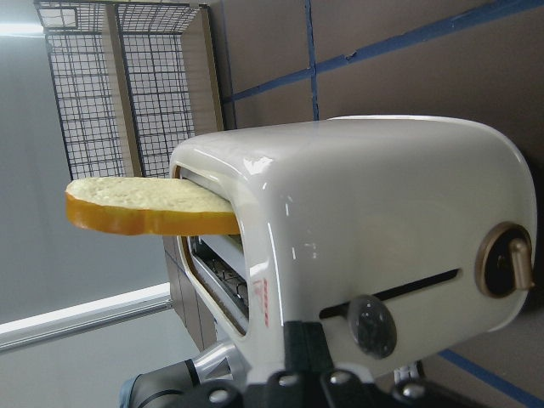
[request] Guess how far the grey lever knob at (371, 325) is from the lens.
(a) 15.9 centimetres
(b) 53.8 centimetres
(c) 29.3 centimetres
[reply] a
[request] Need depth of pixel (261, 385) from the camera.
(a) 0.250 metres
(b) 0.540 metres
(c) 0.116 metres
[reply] c
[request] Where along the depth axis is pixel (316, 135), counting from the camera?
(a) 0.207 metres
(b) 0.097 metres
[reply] a
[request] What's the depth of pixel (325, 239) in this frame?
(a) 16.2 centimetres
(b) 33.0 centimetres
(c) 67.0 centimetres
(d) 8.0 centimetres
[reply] a
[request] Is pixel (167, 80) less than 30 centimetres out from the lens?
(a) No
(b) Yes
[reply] a
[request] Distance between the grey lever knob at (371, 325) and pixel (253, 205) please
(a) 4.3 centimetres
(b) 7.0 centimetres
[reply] b
